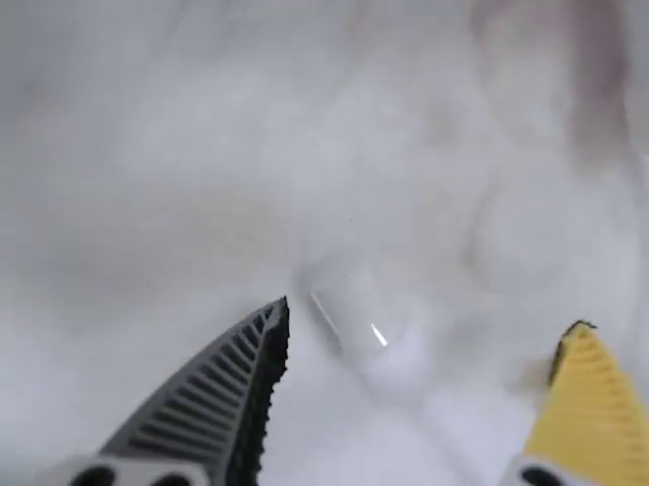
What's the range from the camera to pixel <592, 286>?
5.9 inches
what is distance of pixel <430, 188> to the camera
5.3 inches
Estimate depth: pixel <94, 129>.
4.9 inches
